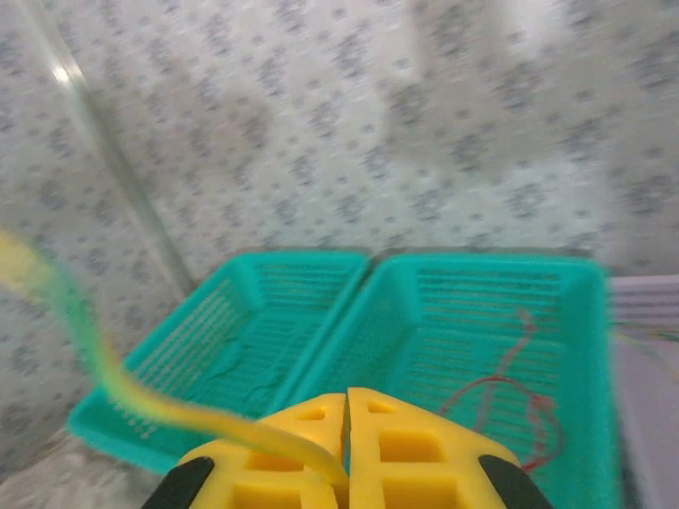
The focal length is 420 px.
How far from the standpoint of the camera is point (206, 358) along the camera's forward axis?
0.627m

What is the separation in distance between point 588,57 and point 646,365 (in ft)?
1.046

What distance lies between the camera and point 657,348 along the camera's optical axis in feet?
1.463

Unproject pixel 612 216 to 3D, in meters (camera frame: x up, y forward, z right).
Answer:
(0.041, 0.445, 0.295)

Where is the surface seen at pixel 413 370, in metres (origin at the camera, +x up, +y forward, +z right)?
(-0.145, 0.519, 0.091)

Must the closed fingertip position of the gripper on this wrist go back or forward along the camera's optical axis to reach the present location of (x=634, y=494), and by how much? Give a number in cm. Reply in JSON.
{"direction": "forward", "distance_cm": 22.7}

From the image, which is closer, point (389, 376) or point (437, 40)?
point (437, 40)

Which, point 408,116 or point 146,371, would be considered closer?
point 408,116

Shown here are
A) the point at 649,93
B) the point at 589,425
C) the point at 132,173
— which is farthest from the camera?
the point at 132,173

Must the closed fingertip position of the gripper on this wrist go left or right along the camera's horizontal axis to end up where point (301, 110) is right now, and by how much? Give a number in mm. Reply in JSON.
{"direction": "left", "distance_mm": 52}

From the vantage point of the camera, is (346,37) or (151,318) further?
(151,318)

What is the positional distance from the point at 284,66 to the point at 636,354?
20.68 inches

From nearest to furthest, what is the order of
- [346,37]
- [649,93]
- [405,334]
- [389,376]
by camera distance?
1. [649,93]
2. [346,37]
3. [389,376]
4. [405,334]

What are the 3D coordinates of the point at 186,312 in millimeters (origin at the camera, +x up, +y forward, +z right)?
(-84, 606, -227)

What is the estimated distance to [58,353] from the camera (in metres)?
0.672

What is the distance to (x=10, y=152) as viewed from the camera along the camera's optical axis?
60.9 cm

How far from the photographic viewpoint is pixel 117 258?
2.473 ft

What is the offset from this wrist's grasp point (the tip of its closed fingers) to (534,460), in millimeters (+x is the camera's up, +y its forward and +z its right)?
(-156, 289, 179)

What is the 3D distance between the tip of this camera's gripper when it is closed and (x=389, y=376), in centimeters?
44.3

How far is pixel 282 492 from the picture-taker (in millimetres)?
59

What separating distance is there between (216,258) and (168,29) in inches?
15.64

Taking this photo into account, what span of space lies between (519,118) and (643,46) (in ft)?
0.371

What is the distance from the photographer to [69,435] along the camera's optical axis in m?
0.599

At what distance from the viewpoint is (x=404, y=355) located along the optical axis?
0.543 m

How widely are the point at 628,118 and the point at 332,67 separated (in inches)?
12.34

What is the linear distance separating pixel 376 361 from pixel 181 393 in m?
0.292

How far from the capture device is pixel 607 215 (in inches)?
17.61
